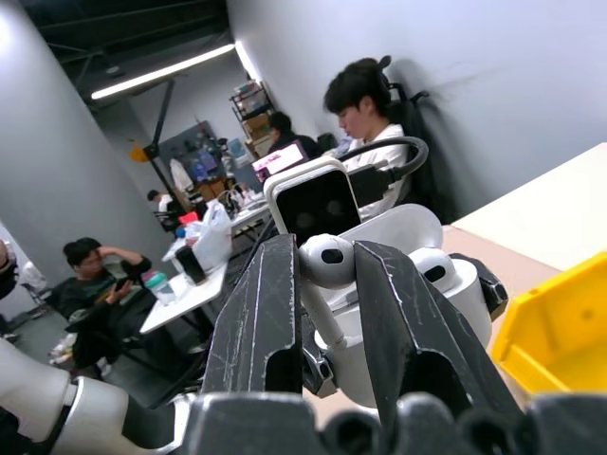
Prompt: how far past pixel <195, 432> is pixel <334, 352>, depth-wise
A. 0.225 m B. 0.131 m C. 0.045 m D. 0.077 m
Response: D.

Prompt: Not the pixel distance, the real one: how far is pixel <284, 212> from pixel <220, 342>?
A. 0.417 m B. 0.137 m C. 0.239 m D. 0.078 m
Response: B.

Prompt: Pixel <446, 324> is how far from the camera?
A. 0.065 m B. 0.036 m
Response: A.

Prompt: Guess how far pixel <411, 285> is from the lens.
A. 0.072 m B. 0.035 m
Response: A.

Prompt: Could you check if pixel <220, 342> is closer to the camera than 0.09 m?
A. No B. Yes
Response: B.

Prompt: Find the depth of pixel <284, 212>.
A. 0.377 m B. 0.197 m C. 0.103 m D. 0.724 m
Response: B.

